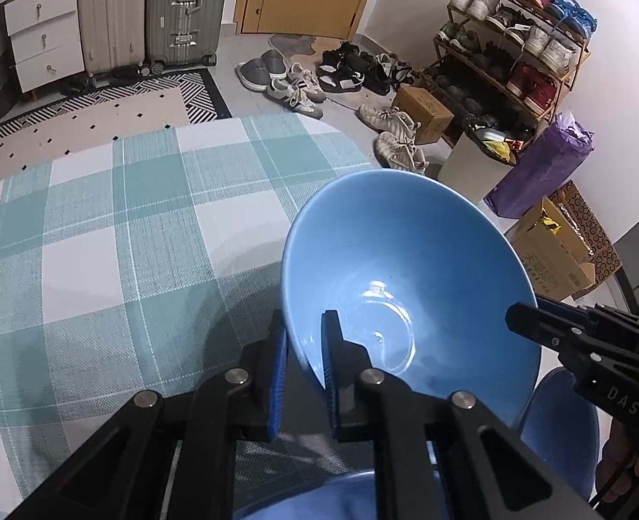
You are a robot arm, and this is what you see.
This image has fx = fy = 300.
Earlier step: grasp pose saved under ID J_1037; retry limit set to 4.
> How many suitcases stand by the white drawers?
Two suitcases stand by the white drawers.
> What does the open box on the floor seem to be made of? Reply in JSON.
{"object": "open box", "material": "cardboard"}
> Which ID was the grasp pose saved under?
J_1037
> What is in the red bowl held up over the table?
The bowl held up over the table is blue, not red, and it looks empty.
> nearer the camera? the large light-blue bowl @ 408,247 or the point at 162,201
the large light-blue bowl @ 408,247
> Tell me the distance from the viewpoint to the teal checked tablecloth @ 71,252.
21.7 cm
